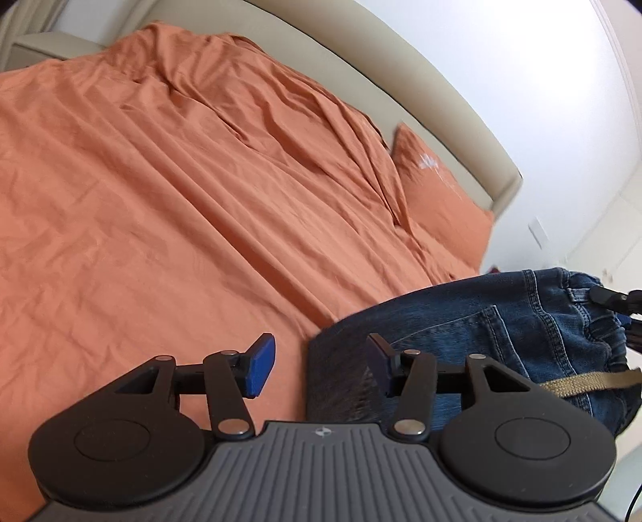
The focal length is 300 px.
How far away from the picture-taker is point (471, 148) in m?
1.126

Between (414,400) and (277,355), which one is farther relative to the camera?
(277,355)

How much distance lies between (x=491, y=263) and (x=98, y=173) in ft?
6.172

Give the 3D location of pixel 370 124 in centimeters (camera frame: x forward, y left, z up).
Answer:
(93.8, -17.8, 48.6)

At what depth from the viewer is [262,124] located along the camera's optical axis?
2.067 feet

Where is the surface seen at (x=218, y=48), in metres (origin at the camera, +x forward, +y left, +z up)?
(0.606, 0.266, 0.576)

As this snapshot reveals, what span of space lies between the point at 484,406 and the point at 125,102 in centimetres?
56.4

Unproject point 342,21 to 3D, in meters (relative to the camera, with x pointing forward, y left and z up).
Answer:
(0.784, -0.085, 0.854)

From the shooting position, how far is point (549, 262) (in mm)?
1737

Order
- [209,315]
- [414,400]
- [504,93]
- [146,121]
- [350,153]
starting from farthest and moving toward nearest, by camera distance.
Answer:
[504,93], [350,153], [146,121], [209,315], [414,400]

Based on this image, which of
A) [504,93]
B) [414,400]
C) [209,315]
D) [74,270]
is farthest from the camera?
[504,93]

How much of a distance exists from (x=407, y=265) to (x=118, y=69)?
83.8 cm

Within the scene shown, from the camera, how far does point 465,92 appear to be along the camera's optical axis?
1006mm

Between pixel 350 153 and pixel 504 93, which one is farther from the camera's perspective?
pixel 504 93

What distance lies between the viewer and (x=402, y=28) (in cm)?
83.7

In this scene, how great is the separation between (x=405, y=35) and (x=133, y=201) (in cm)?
113.8

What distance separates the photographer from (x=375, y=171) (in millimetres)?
804

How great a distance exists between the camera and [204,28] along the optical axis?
0.704 m

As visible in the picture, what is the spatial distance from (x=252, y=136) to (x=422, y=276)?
49.9 cm

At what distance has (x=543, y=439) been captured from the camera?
4.4 cm

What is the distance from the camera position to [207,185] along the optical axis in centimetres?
35.6

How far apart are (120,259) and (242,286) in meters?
0.126

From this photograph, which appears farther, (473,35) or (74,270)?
(473,35)
